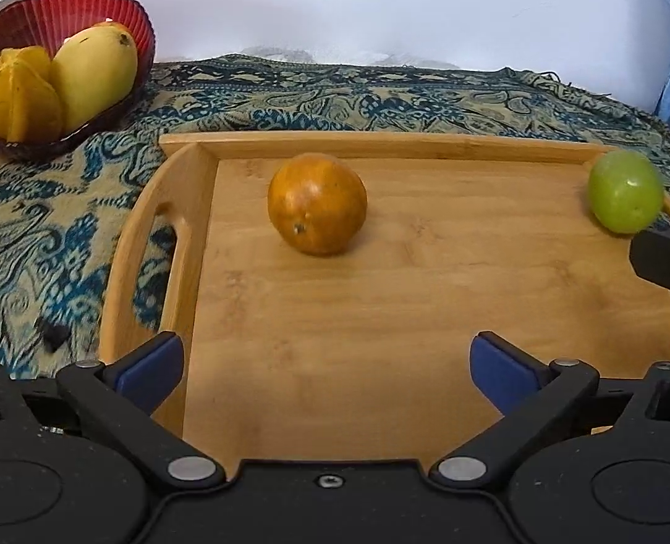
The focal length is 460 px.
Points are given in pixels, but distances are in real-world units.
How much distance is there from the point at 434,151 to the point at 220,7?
37.6 cm

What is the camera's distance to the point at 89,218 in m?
0.267

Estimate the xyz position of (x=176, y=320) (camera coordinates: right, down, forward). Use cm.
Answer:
(-7.5, 2.4, 21.1)

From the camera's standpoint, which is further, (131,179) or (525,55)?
(525,55)

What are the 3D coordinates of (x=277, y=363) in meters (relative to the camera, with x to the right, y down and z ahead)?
(-0.026, 0.042, 0.210)

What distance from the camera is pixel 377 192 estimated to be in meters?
0.297

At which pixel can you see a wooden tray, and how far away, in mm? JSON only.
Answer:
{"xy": [394, 317], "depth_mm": 232}

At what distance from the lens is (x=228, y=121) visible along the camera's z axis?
1.099ft

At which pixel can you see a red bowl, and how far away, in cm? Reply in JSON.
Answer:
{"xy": [22, 19], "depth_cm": 35.3}

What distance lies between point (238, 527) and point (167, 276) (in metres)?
0.213

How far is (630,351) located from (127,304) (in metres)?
0.262

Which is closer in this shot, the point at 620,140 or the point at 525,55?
the point at 620,140

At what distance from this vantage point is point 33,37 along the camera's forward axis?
0.368 m

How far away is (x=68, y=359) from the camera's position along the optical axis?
20.3 centimetres

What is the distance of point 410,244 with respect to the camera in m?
0.268

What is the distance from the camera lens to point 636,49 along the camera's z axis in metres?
0.559

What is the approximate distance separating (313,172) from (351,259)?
0.055 m

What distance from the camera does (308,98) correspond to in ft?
1.374

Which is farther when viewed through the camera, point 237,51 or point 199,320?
point 237,51

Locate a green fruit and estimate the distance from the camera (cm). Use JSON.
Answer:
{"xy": [626, 191], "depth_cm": 25.3}

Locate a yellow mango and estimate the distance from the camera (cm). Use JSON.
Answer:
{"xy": [97, 72], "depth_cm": 31.1}

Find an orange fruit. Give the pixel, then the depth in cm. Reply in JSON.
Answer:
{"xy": [318, 203], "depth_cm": 22.8}

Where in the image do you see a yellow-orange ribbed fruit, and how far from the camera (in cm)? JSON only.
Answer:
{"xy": [20, 97], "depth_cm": 27.4}
